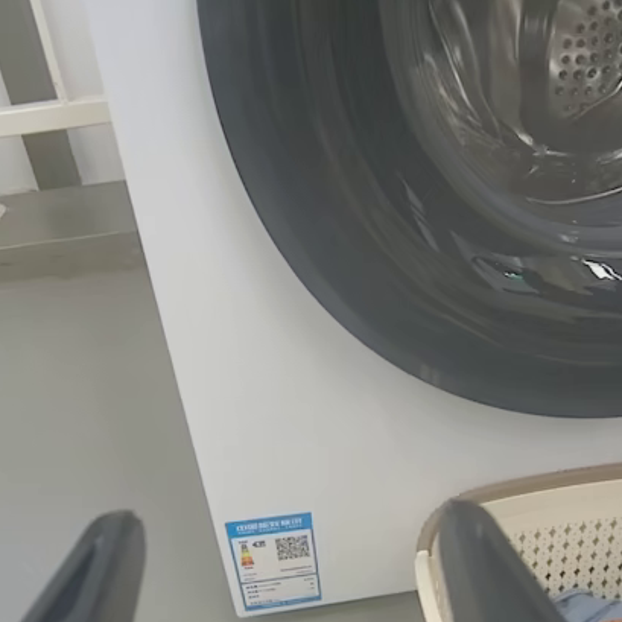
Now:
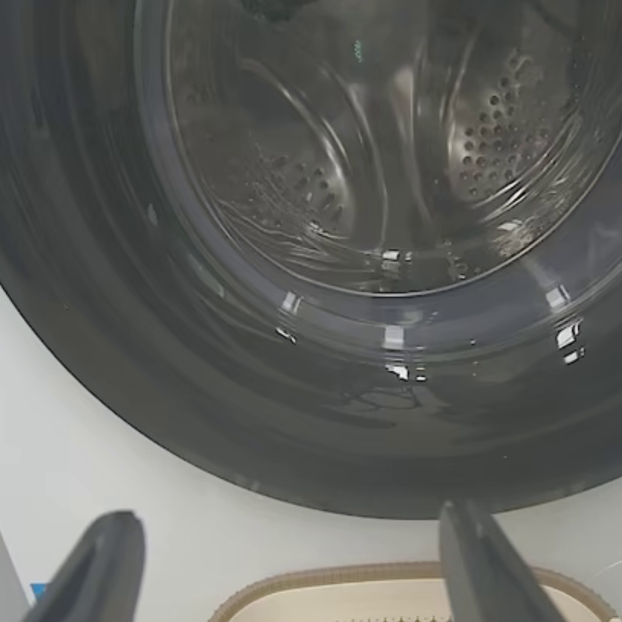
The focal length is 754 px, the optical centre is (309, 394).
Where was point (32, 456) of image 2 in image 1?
[245, 395]
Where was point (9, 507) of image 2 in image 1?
[215, 450]
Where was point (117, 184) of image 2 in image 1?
[371, 99]
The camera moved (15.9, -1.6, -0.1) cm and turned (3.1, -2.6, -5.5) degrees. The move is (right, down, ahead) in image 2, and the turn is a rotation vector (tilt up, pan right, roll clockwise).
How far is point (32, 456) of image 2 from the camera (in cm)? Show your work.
In image 1: (245, 395)
Lens distortion: small
Corrected for the turn = (245, 395) rotated by (-3.1, 2.6, 5.5) degrees = (277, 431)
Shift in x = 277 - 32 = 245 px
Pixels from centre = 277 - 309 = -32 px
Depth = (focal length * move right - pixels from centre * move ahead) / shift = (754 * 15.9 - (-32) * (-0.1)) / 245 = (11988.6 - 3.2) / 245 = 11985.4 / 245 = 48.9 cm
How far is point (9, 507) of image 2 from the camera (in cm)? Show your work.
In image 1: (215, 450)
Lens distortion: small
Corrected for the turn = (215, 450) rotated by (-3.1, 2.6, 5.5) degrees = (242, 483)
Shift in x = 242 - 9 = 233 px
Pixels from centre = 242 - 309 = -67 px
Depth = (focal length * move right - pixels from centre * move ahead) / shift = (754 * 15.9 - (-67) * (-0.1)) / 233 = (11988.6 - 6.7) / 233 = 11981.9 / 233 = 51.4 cm
